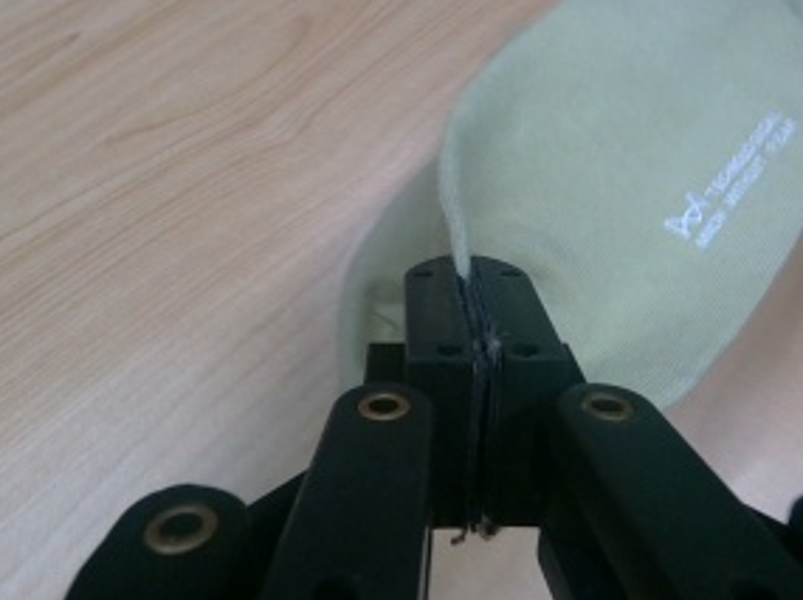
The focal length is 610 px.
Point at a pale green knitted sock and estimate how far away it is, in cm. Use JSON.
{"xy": [666, 176], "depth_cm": 13.7}
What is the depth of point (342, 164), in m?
0.226
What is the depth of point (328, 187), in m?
0.221
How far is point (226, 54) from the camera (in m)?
0.251
